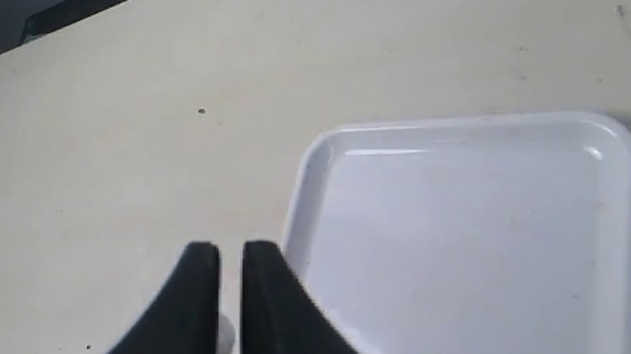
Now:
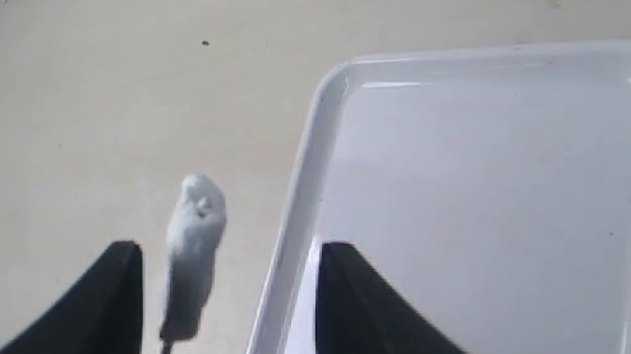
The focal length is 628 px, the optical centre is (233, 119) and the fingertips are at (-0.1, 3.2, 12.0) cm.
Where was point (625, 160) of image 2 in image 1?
[586, 225]
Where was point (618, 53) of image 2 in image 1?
[578, 124]
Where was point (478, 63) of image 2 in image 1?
[452, 132]
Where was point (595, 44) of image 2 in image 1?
[557, 115]
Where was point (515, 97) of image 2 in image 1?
[487, 165]
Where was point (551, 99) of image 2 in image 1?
[518, 166]
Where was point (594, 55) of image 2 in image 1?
[556, 126]
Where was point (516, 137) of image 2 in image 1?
[488, 202]
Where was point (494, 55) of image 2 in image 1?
[467, 125]
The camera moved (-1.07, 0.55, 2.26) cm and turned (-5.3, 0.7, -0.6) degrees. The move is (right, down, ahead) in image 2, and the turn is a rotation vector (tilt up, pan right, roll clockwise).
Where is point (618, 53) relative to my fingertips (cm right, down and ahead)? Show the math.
Same point in image 1: (578, 124)
Lens distortion: small
Without the rotation = (578, 124) rotated by (5.3, -0.7, 0.6) degrees = (569, 70)
Parallax in x = 569 - 618 = -49 px
Pixels from centre = 569 - 233 = 336 px
Depth = (focal length * move right - pixels from centre * move ahead) / parallax = (628 * (-1.07) - 336 * 2.26) / (-49) = (-671.96 - 759.36) / (-49) = -1431.32 / (-49) = 29.2 cm
Right of the camera ~ 17.7 cm
Down from the camera ~ -3.0 cm
Offset = (right, down, depth) - fingertips = (17.7, -3.0, 29.2) - (-0.1, 3.2, 12.0) = (17.8, -6.2, 17.2) cm
Would closing now pinch that exact spot? no
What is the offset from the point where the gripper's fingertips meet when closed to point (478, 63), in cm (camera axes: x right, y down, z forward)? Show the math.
Same point in image 1: (452, 132)
Lens distortion: small
Without the rotation = (452, 132) rotated by (5.3, -0.7, 0.6) degrees = (444, 76)
Parallax in x = 444 - 478 = -34 px
Pixels from centre = 444 - 233 = 211 px
Depth = (focal length * move right - pixels from centre * move ahead) / parallax = (628 * (-1.07) - 211 * 2.26) / (-34) = (-671.96 - 476.86) / (-34) = -1148.82 / (-34) = 33.8 cm
Right of the camera = (x - centre x) * depth / focal length = (478 - 233) * 33.8 / 628 = 13.2 cm
Down from the camera = (y - centre y) * depth / focal length = (63 - 119) * 33.8 / 628 = -3.0 cm
Offset = (right, down, depth) - fingertips = (13.2, -3.0, 33.8) - (-0.1, 3.2, 12.0) = (13.3, -6.2, 21.8) cm
Would closing now pinch that exact spot? no
